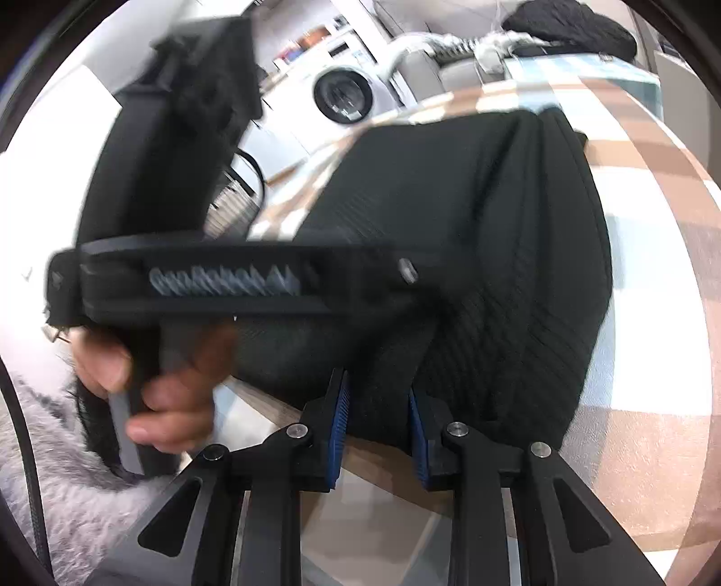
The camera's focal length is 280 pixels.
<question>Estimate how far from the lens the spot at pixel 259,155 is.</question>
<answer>About 99.3 inches.</answer>
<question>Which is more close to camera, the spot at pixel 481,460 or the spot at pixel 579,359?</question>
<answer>The spot at pixel 481,460.</answer>
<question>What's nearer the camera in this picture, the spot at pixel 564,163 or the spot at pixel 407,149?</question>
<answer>The spot at pixel 564,163.</answer>
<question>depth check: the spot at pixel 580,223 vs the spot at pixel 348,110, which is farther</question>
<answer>The spot at pixel 348,110.</answer>
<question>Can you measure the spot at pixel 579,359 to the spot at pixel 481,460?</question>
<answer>About 3.1 inches.</answer>
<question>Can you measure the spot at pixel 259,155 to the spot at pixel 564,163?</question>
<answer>About 124.5 inches.</answer>
